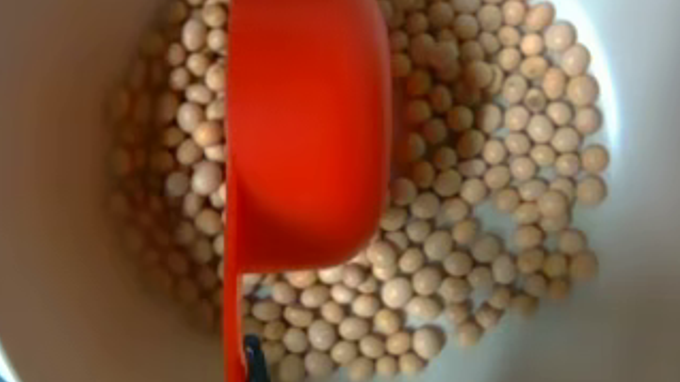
please estimate depth for pixel (x=646, y=120)
A rough figure will do. -> ~176 millimeters
distance camera pixel (x=553, y=30)
A rough figure will do. -> ~181 millimeters
Tell me the distance from the camera to pixel (x=56, y=50). A rough figure will do. -> ~134 millimeters
closer to camera: pixel (x=131, y=186) or pixel (x=13, y=214)? -> pixel (x=13, y=214)
Kindly provide the distance between pixel (x=553, y=30) and pixel (x=56, y=50). A rough figure will do. -> ~118 millimeters
